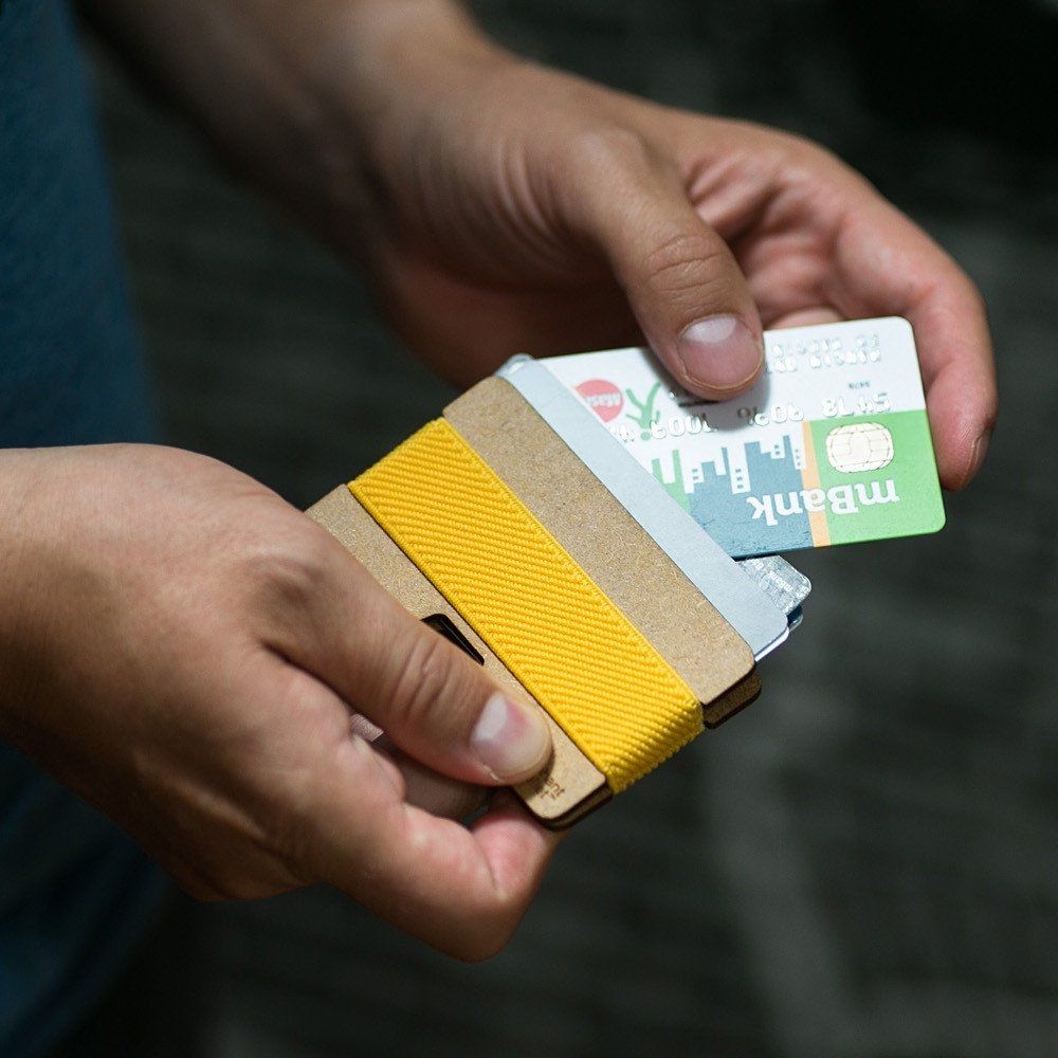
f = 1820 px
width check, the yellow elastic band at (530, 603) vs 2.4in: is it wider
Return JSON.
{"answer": false}
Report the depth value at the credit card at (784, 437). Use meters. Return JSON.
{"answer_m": 0.414}
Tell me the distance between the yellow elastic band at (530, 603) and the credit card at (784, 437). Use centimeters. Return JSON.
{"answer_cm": 7.5}
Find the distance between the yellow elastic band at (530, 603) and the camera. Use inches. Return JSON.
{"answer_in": 15.1}
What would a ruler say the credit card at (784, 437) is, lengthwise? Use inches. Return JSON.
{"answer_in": 3.6}
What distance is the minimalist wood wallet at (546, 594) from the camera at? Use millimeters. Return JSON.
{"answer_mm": 384}
